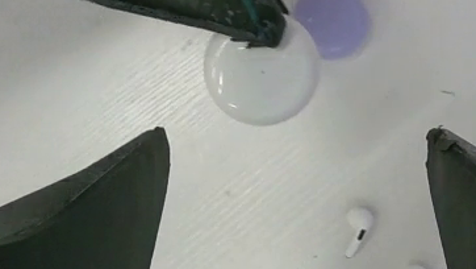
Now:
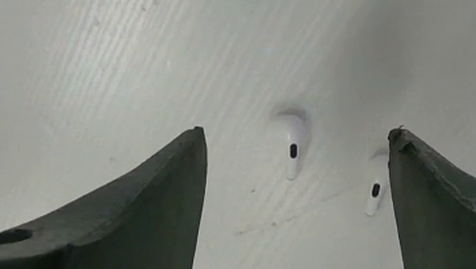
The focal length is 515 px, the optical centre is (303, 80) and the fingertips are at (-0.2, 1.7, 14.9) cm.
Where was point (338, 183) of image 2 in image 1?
out of view
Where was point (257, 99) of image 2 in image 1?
[346, 192]
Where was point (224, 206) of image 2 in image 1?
[288, 261]
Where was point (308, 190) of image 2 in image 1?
out of view
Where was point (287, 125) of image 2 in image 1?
[363, 216]
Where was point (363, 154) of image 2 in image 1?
[404, 260]
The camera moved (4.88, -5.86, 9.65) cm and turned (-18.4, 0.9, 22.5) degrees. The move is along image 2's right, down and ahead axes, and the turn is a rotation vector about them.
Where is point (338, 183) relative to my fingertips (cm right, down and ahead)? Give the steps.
In image 1: out of view, so can't triangulate
Depth by eye ~ 24.8 cm
Right of the camera = (x - centre x) * depth / focal length = (338 - 303) * 24.8 / 515 = 1.7 cm
Down from the camera = (y - centre y) * depth / focal length = (183 - 80) * 24.8 / 515 = 5.0 cm
Offset = (right, down, depth) - fingertips = (1.7, 5.0, 24.8) - (-0.2, 1.7, 14.9) = (1.9, 3.3, 9.9) cm
Between the fingers? no
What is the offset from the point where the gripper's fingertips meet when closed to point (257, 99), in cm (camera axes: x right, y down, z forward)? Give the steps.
In image 1: (346, 192)
Lens distortion: small
Without the rotation = (346, 192) rotated by (18.4, -0.9, -22.5) degrees = (345, 6)
Shift in y = 6 - 99 = -93 px
Pixels from centre = 6 - 80 = -74 px
Depth = (focal length * move down - pixels from centre * move ahead) / shift = (515 * (-5.86) - (-74) * 9.65) / (-93) = (-3017.9 - (-714.1)) / (-93) = -2303.8 / (-93) = 24.8 cm
Right of the camera = (x - centre x) * depth / focal length = (257 - 303) * 24.8 / 515 = -2.2 cm
Down from the camera = (y - centre y) * depth / focal length = (99 - 80) * 24.8 / 515 = 0.9 cm
Offset = (right, down, depth) - fingertips = (-2.2, 0.9, 24.8) - (-0.2, 1.7, 14.9) = (-2.0, -0.8, 9.9) cm
Between the fingers? no
